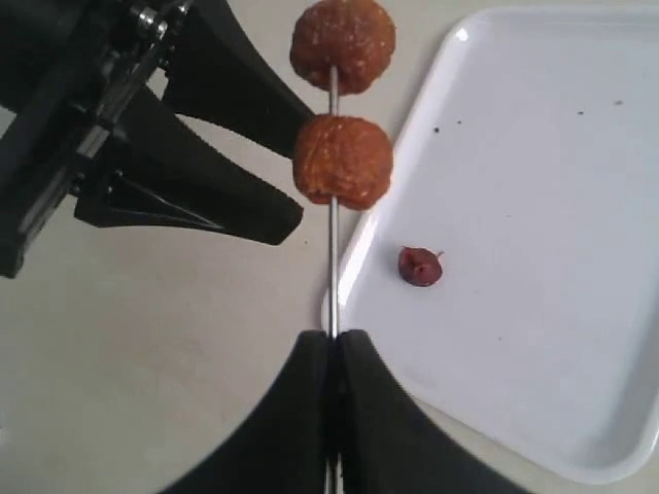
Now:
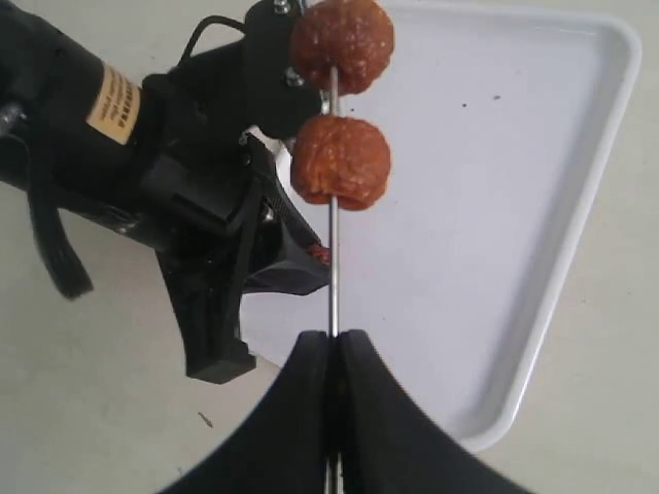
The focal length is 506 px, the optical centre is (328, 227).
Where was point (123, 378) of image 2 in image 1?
[240, 384]
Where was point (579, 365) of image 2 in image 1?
out of view
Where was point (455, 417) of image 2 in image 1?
[584, 444]
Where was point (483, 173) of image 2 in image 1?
[608, 185]
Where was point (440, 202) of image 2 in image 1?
[559, 216]
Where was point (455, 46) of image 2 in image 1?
[572, 52]
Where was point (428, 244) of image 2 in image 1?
[548, 260]
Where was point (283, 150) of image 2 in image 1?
hidden
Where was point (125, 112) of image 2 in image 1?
moved
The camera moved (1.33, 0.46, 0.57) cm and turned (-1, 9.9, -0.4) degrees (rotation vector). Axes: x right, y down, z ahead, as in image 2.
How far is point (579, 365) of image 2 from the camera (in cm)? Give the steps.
Same point in image 1: out of view, so can't triangulate
Estimated depth ~ 24.9 cm
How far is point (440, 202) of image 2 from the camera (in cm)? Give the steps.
Same point in image 1: (559, 216)
Lens distortion: small
Corrected for the turn = (559, 216) rotated by (1, -9.9, 0.4) degrees = (460, 209)
Shift in x = 460 - 440 = 20 px
Pixels from centre = 460 - 328 = 132 px
Depth = (focal length * move right - pixels from centre * move ahead) / shift = (506 * 1.33 - 132 * 0.57) / 20 = (672.98 - 75.24) / 20 = 597.74 / 20 = 29.9 cm
